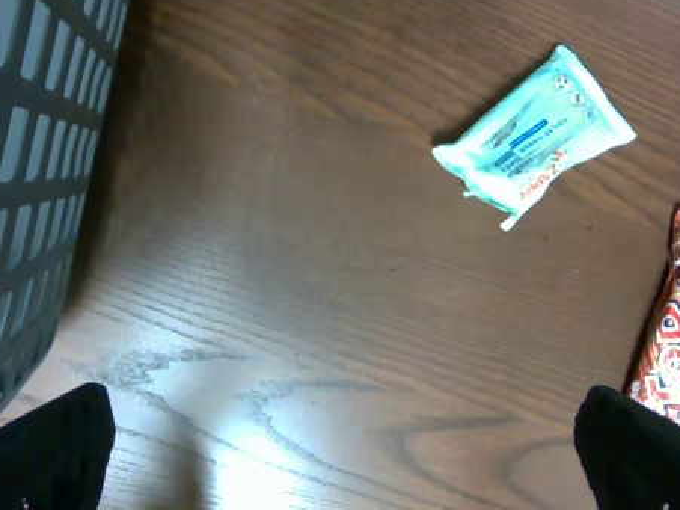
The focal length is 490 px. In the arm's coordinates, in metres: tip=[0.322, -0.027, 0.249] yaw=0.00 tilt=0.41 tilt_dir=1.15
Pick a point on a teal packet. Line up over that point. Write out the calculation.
Teal packet: pixel (554, 124)
Spot straight below the gripper: (274, 255)
Gap right in the picture ≈ 0.191 m
Gap up in the picture ≈ 0.096 m
Picture right, in the arm's axes = (cos(yaw), sin(yaw)) = (cos(0.00), sin(0.00)) = (1.000, 0.000)
Picture up, in the arm's axes = (-sin(yaw), cos(yaw)) = (0.000, 1.000)
Move = gap right · picture right + gap up · picture up = 0.191 · (1.000, 0.000) + 0.096 · (0.000, 1.000) = (0.191, 0.096) m
New position = tip + move = (0.322, -0.027) + (0.191, 0.096) = (0.513, 0.069) m
Distance to move = √(0.191² + 0.096²) = 0.214 m
Lined up to begin with (within 0.02 m)? 0.214 ≥ 0.02, so no
